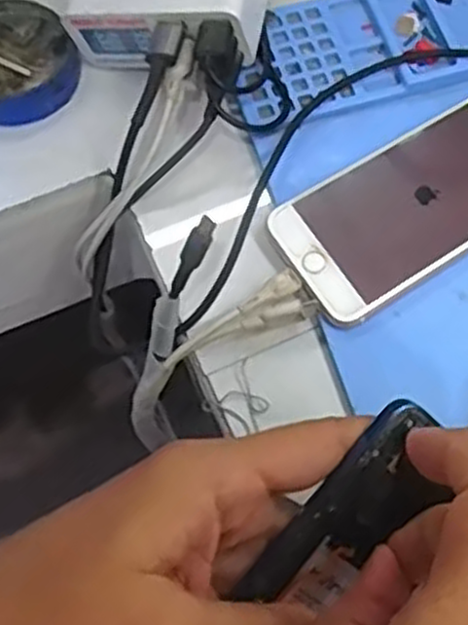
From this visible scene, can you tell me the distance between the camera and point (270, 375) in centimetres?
33.9

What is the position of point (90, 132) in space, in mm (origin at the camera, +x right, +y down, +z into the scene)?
(-67, -88, 389)

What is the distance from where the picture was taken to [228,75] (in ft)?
1.20

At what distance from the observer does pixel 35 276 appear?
44.5 centimetres

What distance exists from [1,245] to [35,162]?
4.5 cm

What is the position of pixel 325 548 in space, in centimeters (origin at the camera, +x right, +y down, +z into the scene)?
(3.1, 7.7, 25.5)

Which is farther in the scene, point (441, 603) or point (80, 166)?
point (80, 166)

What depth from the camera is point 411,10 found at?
1.302 ft

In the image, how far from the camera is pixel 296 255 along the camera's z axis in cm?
34.4

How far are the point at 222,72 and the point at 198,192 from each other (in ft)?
0.19

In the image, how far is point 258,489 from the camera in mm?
243

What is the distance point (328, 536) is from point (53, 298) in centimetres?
27.0

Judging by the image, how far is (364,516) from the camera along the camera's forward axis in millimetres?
256

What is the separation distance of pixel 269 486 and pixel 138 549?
4.6 centimetres

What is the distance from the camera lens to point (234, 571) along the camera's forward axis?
0.858 ft

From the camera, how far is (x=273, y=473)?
0.25 metres

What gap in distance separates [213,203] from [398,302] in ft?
0.34

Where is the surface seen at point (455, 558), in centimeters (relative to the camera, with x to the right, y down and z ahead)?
(5.1, 5.6, 17.4)

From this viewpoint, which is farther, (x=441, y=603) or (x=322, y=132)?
(x=322, y=132)

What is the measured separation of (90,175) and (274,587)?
0.712ft
